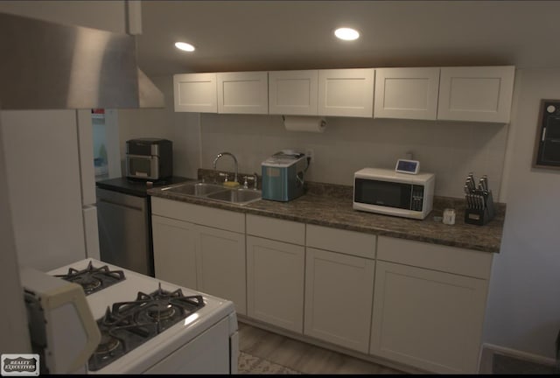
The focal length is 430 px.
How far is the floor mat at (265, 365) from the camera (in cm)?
266.0
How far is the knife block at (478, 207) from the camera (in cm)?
252.3
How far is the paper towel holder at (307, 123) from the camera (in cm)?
304.5
